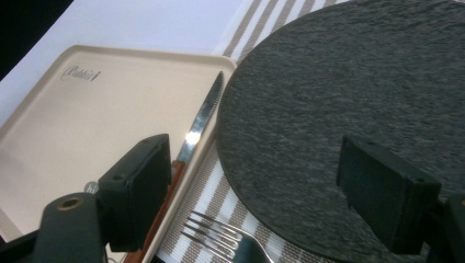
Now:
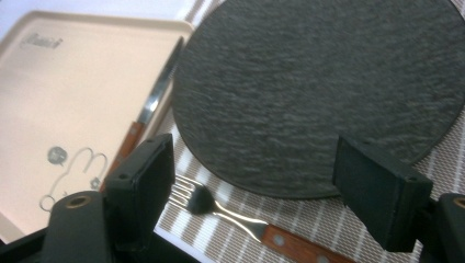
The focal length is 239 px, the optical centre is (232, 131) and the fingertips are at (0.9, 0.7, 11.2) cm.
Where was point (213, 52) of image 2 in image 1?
[257, 89]
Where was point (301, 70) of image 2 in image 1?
[356, 111]
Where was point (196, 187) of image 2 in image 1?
[244, 238]
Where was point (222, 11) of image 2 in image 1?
[265, 47]
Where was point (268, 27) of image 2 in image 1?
[315, 64]
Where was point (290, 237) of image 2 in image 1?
out of view
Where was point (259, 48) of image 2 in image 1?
[307, 86]
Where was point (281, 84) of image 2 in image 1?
[335, 126]
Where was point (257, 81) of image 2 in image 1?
[307, 122]
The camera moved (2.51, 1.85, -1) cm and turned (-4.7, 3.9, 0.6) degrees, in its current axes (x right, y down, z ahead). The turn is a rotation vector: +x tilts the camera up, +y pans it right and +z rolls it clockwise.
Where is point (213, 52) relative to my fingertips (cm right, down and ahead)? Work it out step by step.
Match in image 1: (257, 89)
Lens distortion: small
Without the rotation = (257, 89) rotated by (4.7, -3.9, -0.6) degrees = (240, 69)
Parallax in x = 240 - 213 = 27 px
Pixels from centre = 240 - 232 = 8 px
Depth = (focal length × move right - pixels from centre × move ahead) / parallax = (239 × 2.51 - 8 × (-1)) / 27 = (599.89 - (-8)) / 27 = 607.89 / 27 = 22.5 cm
Right of the camera = (x - centre x) × depth / focal length = (213 - 232) × 22.5 / 239 = -1.8 cm
Down from the camera = (y - centre y) × depth / focal length = (52 - 131) × 22.5 / 239 = -7.4 cm
Offset = (right, down, depth) - fingertips = (-1.8, -7.4, 22.5) - (0.9, 0.7, 11.2) = (-2.7, -8.1, 11.3) cm
Between the fingers? no
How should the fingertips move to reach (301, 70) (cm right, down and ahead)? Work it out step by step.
Match in image 1: (356, 111)
Lens distortion: small
Without the rotation = (356, 111) rotated by (4.7, -3.9, -0.6) degrees = (337, 91)
Parallax in x = 337 - 301 = 36 px
Pixels from centre = 337 - 232 = 105 px
Depth = (focal length × move right - pixels from centre × move ahead) / parallax = (239 × 2.51 - 105 × (-1)) / 36 = (599.89 - (-105)) / 36 = 704.89 / 36 = 19.6 cm
Right of the camera = (x - centre x) × depth / focal length = (301 - 232) × 19.6 / 239 = 5.7 cm
Down from the camera = (y - centre y) × depth / focal length = (70 - 131) × 19.6 / 239 = -5.0 cm
Offset = (right, down, depth) - fingertips = (5.7, -5.0, 19.6) - (0.9, 0.7, 11.2) = (4.8, -5.7, 8.4) cm
Between the fingers? no
